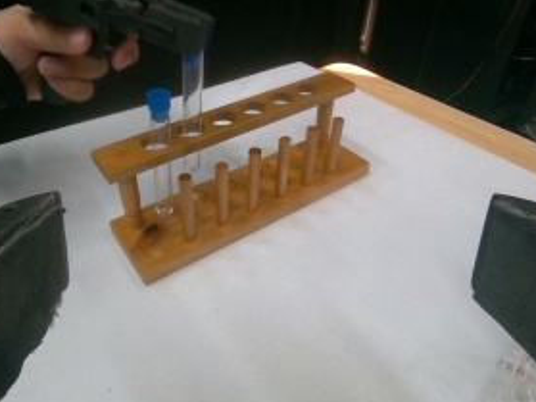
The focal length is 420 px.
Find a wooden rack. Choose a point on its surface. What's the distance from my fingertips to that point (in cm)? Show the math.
Where the fingertips would meet: pixel (258, 216), depth ≈ 11.2 cm
Wooden rack: pixel (227, 206), depth ≈ 32.7 cm
Forward = object depth - fingertip depth = 32.7 - 11.2 = 21.5 cm
Right of the fingertips ≈ -0.7 cm
Down from the fingertips ≈ 0.8 cm
Straight-line distance = sqrt(forward^2 + right^2 + down^2) = sqrt(21.5^2 + (-0.7)^2 + 0.8^2) = 21.5 cm
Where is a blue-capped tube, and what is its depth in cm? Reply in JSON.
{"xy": [156, 93], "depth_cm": 27.9}
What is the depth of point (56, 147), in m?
0.467
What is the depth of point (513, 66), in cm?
146.8
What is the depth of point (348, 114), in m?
0.509
